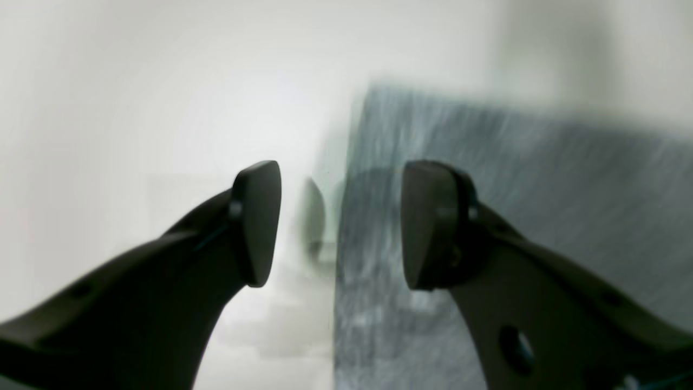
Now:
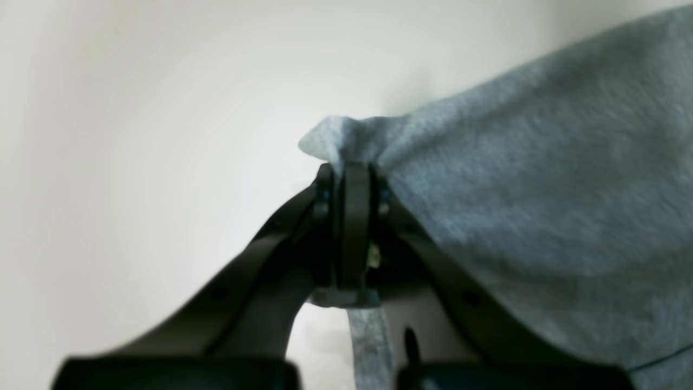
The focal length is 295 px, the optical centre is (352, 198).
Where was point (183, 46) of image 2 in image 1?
[182, 87]
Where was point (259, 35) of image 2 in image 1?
[284, 111]
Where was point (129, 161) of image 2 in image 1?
[75, 205]
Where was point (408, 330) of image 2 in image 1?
on the gripper
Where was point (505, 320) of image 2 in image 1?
on the gripper
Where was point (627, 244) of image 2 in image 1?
out of view
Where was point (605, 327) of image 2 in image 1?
out of view
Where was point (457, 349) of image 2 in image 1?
on the gripper
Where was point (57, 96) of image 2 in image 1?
out of view
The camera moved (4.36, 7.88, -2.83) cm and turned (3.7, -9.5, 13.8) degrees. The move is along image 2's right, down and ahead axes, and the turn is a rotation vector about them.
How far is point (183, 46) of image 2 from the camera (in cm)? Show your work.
In image 1: (182, 87)
Lens distortion: small
With the camera's turn undone = (182, 87) rotated by (-3.7, 9.5, -13.8) degrees = (227, 150)
Disparity in y = 150 − 46 = 104 px
Pixels from centre = 150 − 198 = -48 px
Depth = (focal length × move down − pixels from centre × move ahead) / disparity = (295 × 7.88 − (-48) × (-2.83)) / 104 = (2324.6 − 135.84) / 104 = 2188.76 / 104 = 21.0 cm
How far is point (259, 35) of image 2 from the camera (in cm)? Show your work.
In image 1: (284, 111)
Lens distortion: small
With the camera's turn undone = (284, 111) rotated by (-3.7, 9.5, -13.8) degrees = (319, 145)
Disparity in y = 145 − 35 = 110 px
Pixels from centre = 145 − 198 = -53 px
Depth = (focal length × move down − pixels from centre × move ahead) / disparity = (295 × 7.88 − (-53) × (-2.83)) / 110 = (2324.6 − 149.99) / 110 = 2174.61 / 110 = 19.8 cm
